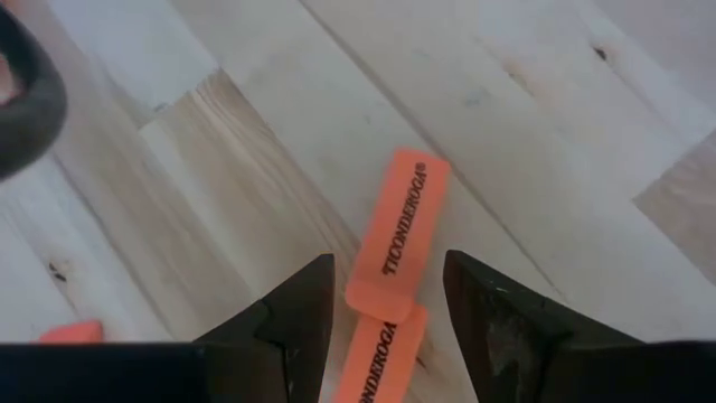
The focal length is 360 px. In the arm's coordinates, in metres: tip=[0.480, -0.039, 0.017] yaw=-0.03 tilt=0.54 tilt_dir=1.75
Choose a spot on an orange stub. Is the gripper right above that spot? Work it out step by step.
Orange stub: at (394, 253)
Spot straight below the gripper: (394, 268)
Gap right in the image ≈ 0.000 m
Gap up in the image ≈ 0.004 m
Image right, in the arm's axes = (cos(yaw), sin(yaw)) = (cos(-0.03), sin(-0.03)) = (1.000, -0.030)
Image up, in the arm's axes = (-sin(yaw), cos(yaw)) = (0.030, 1.000)
Move = gap right · image right + gap up · image up = 0.000 · (1.000, -0.030) + 0.004 · (0.030, 1.000) = (0.000, 0.004) m
Goal = tip + move = (0.480, -0.039) + (0.000, 0.004) = (0.480, -0.035) m
Distance to move = √(0.000² + 0.004²) = 0.004 m
Lined up (within 0.02 m)? 0.004 < 0.02, so yes
